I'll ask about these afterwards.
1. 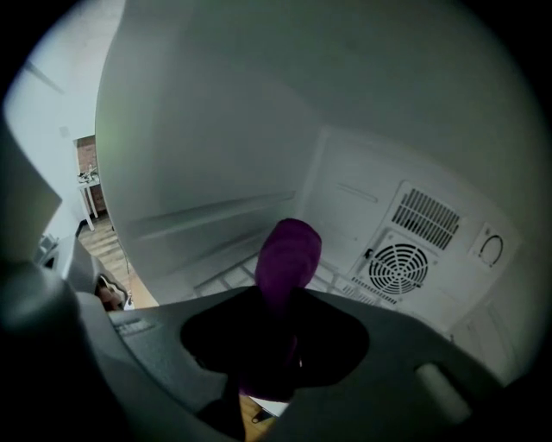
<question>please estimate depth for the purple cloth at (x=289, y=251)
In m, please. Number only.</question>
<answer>0.109</answer>
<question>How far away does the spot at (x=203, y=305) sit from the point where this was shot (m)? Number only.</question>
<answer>0.053</answer>
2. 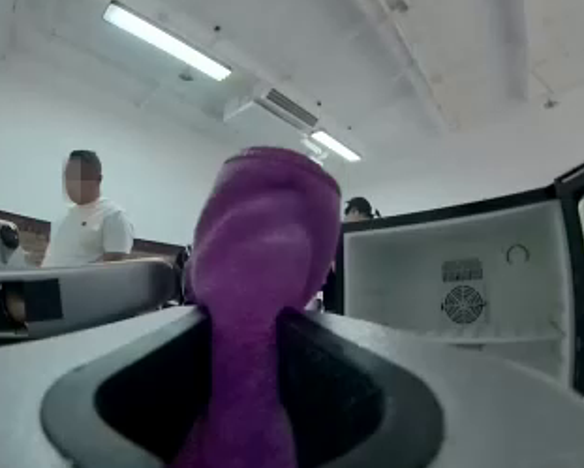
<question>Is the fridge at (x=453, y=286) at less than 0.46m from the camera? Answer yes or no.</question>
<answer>No.</answer>
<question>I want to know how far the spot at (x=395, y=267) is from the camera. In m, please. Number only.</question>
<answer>0.757</answer>
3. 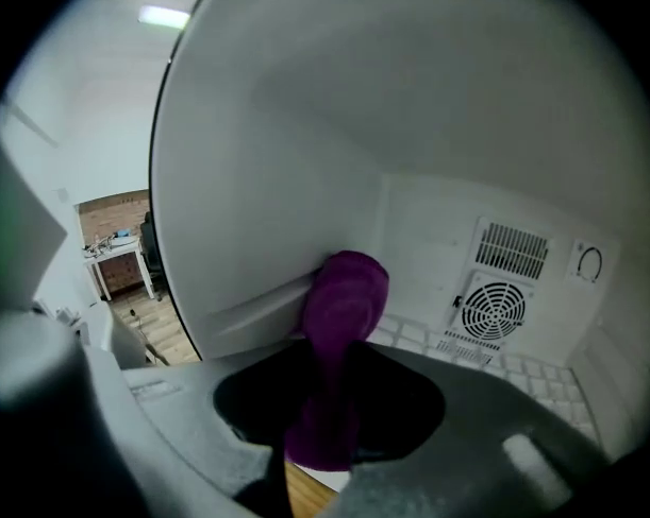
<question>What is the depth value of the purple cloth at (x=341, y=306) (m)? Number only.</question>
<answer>0.106</answer>
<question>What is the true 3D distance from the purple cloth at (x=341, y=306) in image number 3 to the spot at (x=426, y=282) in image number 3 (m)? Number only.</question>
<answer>0.144</answer>
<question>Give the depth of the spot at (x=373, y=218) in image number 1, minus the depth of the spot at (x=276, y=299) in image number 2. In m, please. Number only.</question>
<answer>0.042</answer>
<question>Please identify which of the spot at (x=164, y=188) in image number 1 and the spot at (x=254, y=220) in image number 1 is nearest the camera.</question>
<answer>spot at (x=164, y=188) in image number 1</answer>
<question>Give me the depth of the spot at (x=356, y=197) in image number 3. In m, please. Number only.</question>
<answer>0.148</answer>
